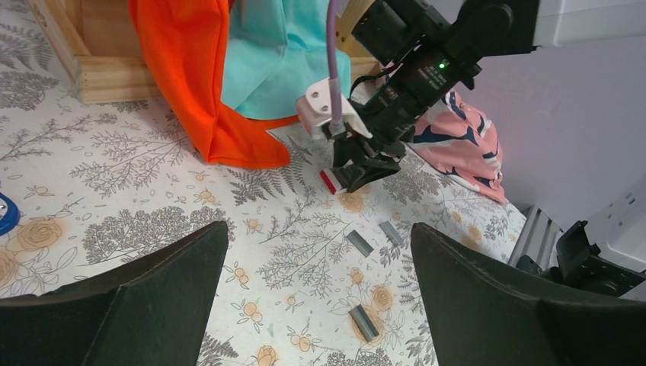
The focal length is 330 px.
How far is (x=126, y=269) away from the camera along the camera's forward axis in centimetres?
8.9

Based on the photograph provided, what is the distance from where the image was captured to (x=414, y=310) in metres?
0.389

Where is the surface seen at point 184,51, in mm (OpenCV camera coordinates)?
(-141, -136, 328)

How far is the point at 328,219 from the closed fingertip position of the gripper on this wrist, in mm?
270

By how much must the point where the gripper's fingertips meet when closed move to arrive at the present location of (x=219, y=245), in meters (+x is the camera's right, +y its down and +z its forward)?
(-0.042, 0.007, -0.010)

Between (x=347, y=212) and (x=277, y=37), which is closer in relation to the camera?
(x=347, y=212)

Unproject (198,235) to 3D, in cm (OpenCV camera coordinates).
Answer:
(-4.7, 1.8, 12.2)

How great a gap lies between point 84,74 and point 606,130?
2.711 feet

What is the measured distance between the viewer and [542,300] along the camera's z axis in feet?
0.207

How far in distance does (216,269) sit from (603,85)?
2.453 ft

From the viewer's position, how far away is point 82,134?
1.094ft

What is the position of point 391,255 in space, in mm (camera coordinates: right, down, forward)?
(87, 91, 427)

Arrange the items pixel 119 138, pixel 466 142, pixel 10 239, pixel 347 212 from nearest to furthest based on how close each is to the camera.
pixel 10 239
pixel 119 138
pixel 347 212
pixel 466 142

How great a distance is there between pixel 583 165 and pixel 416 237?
27.73 inches

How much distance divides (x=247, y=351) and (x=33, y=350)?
0.253 meters

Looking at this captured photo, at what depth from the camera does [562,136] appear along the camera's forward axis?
65.4 cm

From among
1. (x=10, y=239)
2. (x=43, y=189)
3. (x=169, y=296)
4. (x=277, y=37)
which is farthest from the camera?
(x=277, y=37)

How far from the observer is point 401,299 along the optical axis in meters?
0.390

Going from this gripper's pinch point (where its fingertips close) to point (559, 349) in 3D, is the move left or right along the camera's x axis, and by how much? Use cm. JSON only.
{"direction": "right", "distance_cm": 4.4}

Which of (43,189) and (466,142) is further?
(466,142)

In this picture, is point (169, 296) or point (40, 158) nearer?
point (169, 296)

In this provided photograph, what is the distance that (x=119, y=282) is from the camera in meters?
0.079

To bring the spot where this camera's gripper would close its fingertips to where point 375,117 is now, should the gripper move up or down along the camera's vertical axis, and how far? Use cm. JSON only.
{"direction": "up", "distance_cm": 9.6}

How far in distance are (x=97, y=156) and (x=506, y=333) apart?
375mm

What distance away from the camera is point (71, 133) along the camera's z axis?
1.077 ft

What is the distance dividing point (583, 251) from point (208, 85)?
1.556ft

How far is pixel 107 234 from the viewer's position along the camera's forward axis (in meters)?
0.285
